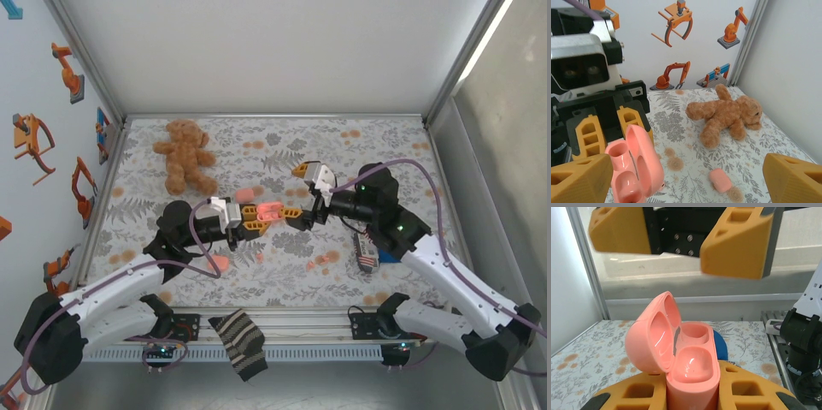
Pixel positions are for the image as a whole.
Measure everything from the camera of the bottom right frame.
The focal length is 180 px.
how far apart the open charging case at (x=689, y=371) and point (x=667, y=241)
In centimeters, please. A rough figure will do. approx. 15 centimeters
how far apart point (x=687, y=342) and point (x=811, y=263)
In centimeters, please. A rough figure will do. approx. 79 centimeters
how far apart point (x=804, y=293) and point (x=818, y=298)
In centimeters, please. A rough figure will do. approx. 3 centimeters
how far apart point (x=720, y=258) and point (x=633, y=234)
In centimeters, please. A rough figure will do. approx. 10 centimeters
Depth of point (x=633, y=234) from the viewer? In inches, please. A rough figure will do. approx. 6 inches
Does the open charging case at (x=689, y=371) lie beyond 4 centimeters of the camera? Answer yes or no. yes
